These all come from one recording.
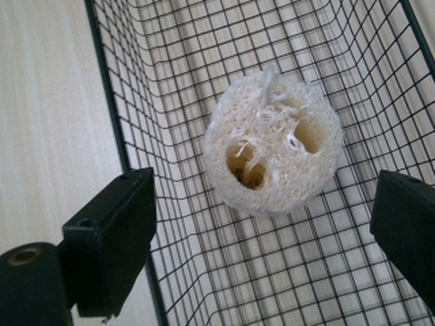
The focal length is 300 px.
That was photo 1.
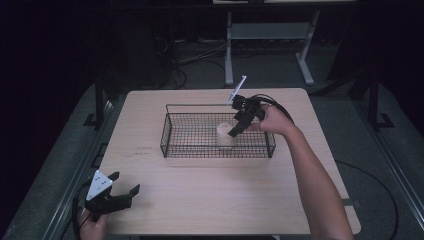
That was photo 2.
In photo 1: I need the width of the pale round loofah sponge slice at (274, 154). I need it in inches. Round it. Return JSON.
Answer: {"estimate_in": 2}
